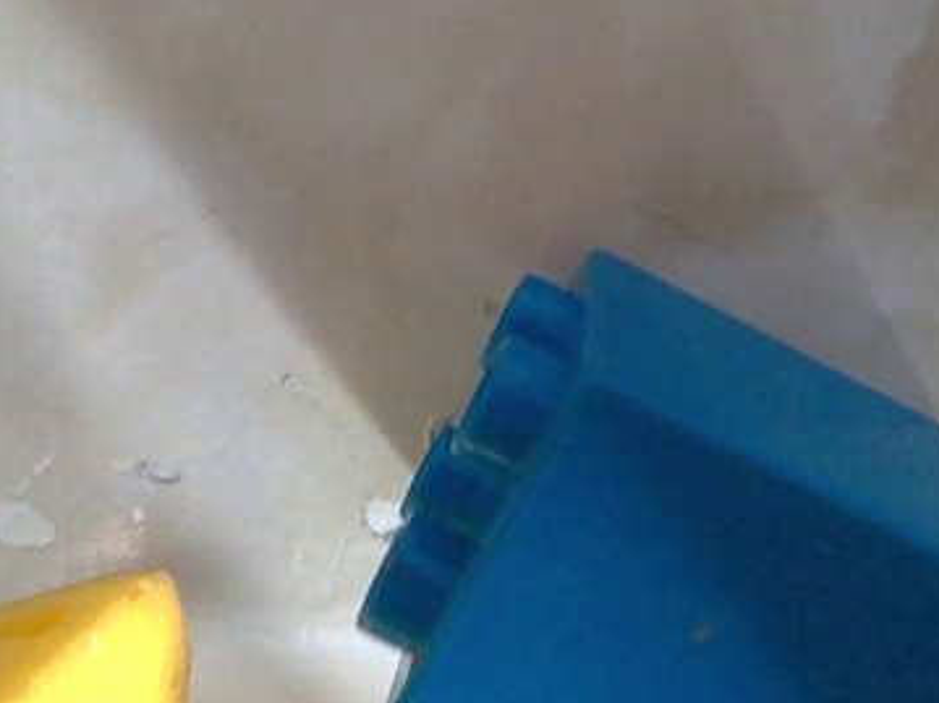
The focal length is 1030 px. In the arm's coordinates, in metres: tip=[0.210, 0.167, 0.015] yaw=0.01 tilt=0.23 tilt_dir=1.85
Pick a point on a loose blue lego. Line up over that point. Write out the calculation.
Loose blue lego: at (725, 604)
Going straight down, the gripper lands at: (585, 624)
Error right in the picture ≈ 0.010 m
Error up in the picture ≈ 0.016 m
Picture right, in the arm's axes = (cos(yaw), sin(yaw)) = (cos(0.01), sin(0.01)) = (1.000, 0.010)
Picture up, in the arm's axes = (-sin(yaw), cos(yaw)) = (-0.010, 1.000)
Move = error right · picture right + error up · picture up = 0.010 · (1.000, 0.010) + 0.016 · (-0.010, 1.000) = (0.010, 0.016) m
Goal = tip + move = (0.210, 0.167) + (0.010, 0.016) = (0.220, 0.183) m
Distance to move = √(0.010² + 0.016²) = 0.019 m
Lined up before moving (within 0.02 m)? 0.019 < 0.02, so yes
